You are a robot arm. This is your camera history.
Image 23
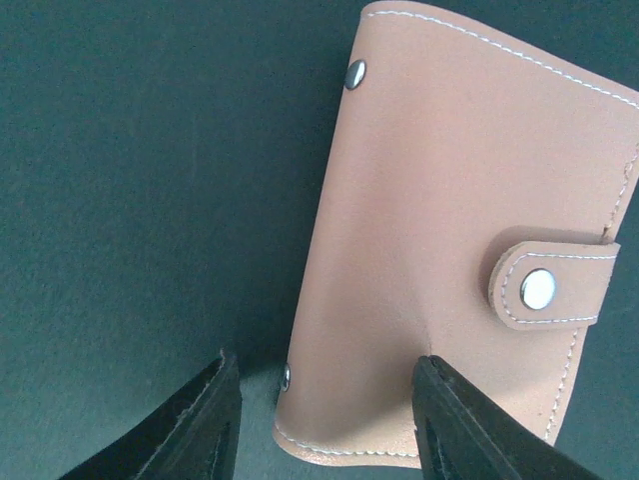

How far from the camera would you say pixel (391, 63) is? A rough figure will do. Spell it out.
eighty-five millimetres
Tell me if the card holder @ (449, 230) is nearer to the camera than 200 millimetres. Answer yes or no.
yes
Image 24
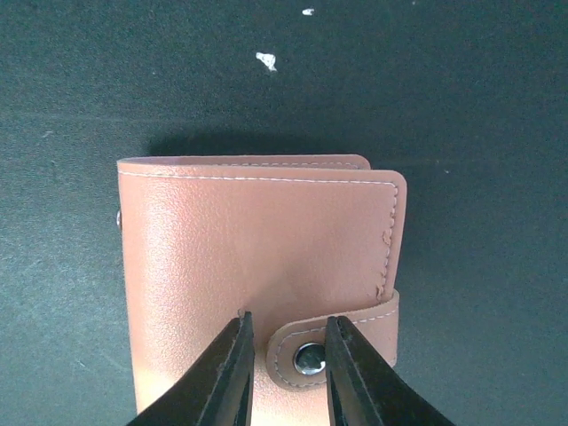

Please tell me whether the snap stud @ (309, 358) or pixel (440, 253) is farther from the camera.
pixel (440, 253)
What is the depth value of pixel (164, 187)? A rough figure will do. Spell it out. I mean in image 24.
eighty-six millimetres
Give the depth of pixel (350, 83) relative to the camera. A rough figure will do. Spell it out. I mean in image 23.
eighty-seven millimetres
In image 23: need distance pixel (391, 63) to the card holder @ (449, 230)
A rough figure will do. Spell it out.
forty millimetres
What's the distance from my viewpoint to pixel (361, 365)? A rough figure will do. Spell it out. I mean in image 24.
sixty-six millimetres
